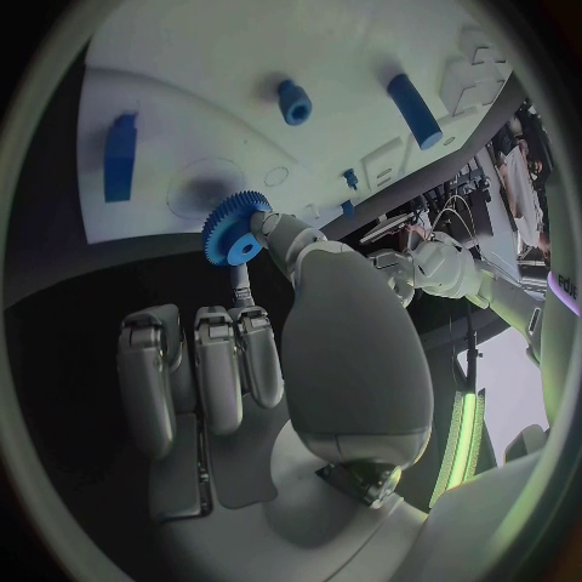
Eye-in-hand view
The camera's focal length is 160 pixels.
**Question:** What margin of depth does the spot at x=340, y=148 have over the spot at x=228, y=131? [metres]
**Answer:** 0.054

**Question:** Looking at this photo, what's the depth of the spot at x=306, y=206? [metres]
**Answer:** 0.228

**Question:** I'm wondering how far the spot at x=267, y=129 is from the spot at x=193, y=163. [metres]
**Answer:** 0.050

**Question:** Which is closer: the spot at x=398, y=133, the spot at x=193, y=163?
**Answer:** spot at x=193, y=163

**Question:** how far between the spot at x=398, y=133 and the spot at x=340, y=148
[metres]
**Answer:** 0.077

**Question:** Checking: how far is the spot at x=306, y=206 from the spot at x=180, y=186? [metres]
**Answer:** 0.177

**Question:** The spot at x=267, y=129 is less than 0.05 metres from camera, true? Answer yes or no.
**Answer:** no

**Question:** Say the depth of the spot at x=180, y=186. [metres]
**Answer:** 0.090

